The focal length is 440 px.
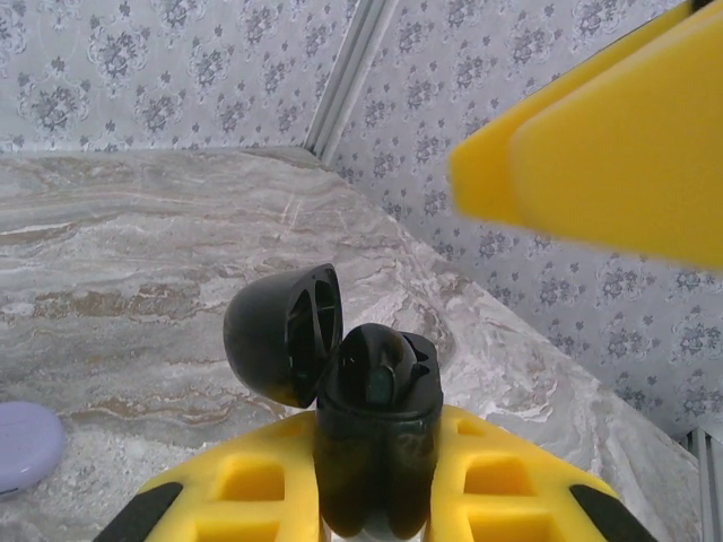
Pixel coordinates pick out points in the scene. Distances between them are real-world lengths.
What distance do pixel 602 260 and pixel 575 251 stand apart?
0.037 m

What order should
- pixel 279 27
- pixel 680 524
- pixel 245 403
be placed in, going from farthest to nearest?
pixel 279 27 → pixel 680 524 → pixel 245 403

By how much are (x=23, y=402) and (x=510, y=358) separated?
0.457 meters

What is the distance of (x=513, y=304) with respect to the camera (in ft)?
2.284

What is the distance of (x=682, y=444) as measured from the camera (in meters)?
0.590

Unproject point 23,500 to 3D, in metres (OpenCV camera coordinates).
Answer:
(-0.176, 0.117, 0.225)

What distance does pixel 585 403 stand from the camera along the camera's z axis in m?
0.517

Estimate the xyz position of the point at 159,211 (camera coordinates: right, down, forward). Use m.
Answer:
(-0.214, -0.062, 0.455)

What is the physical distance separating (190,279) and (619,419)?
1.658 ft

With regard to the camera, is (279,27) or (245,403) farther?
(279,27)

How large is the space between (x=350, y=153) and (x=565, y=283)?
0.427m

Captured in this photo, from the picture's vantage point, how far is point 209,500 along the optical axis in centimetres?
5.7

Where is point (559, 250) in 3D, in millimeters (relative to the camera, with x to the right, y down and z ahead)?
(279, -31, 639)

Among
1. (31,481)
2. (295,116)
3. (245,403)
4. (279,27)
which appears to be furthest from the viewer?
(295,116)

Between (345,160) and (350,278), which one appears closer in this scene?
(350,278)

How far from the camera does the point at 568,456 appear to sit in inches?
17.01

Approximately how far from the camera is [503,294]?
0.702 metres

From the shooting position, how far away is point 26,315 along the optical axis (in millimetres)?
303

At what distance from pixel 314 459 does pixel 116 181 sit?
487mm

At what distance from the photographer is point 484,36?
63.0 cm

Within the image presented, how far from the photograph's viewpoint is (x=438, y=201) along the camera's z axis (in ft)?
2.392

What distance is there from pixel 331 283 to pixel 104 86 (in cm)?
52.1
